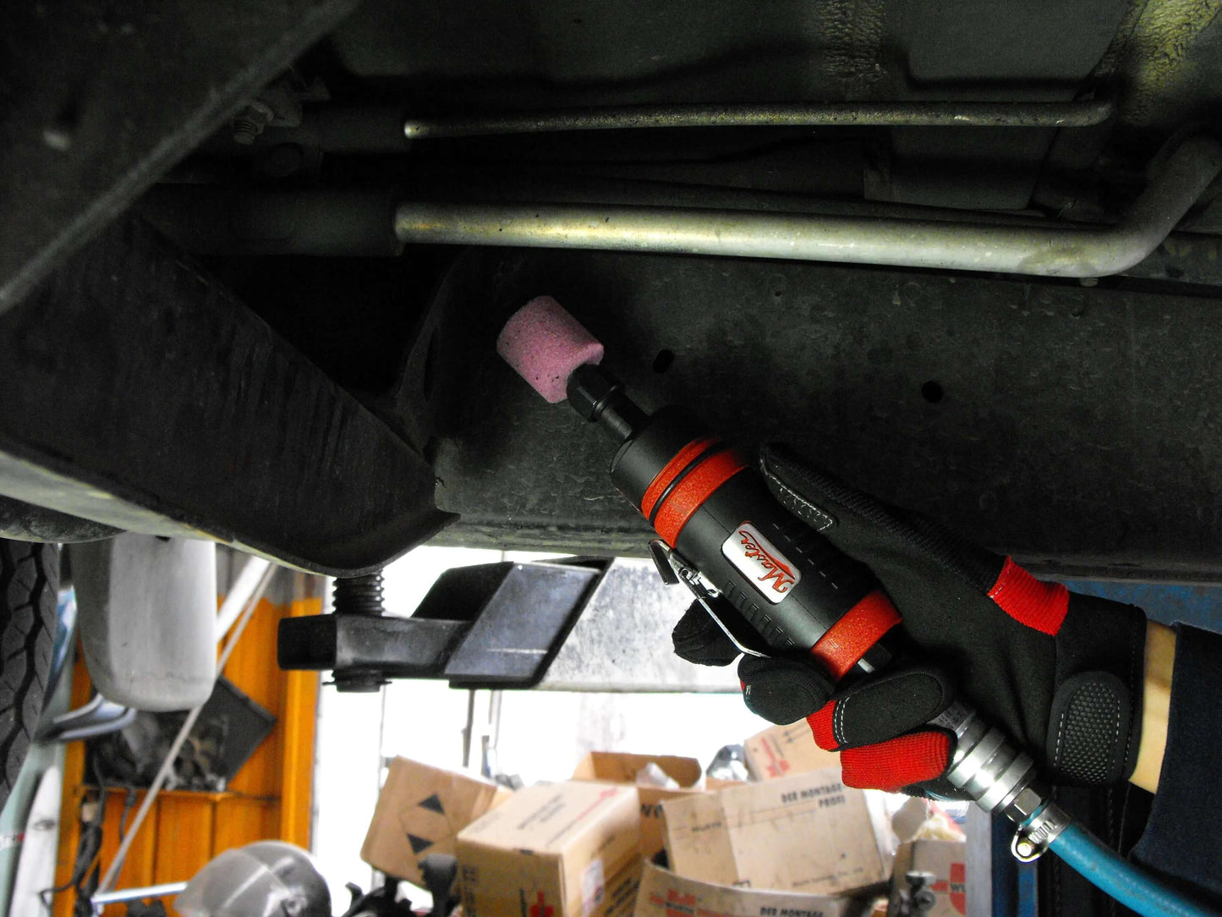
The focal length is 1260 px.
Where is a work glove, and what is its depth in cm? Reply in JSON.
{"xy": [952, 652], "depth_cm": 52.8}
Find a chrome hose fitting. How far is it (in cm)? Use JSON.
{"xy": [1001, 780], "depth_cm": 50.9}
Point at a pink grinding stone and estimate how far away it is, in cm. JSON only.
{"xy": [546, 346], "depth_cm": 55.0}
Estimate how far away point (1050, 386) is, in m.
0.591
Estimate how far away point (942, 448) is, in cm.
58.4
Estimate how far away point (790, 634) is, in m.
0.501
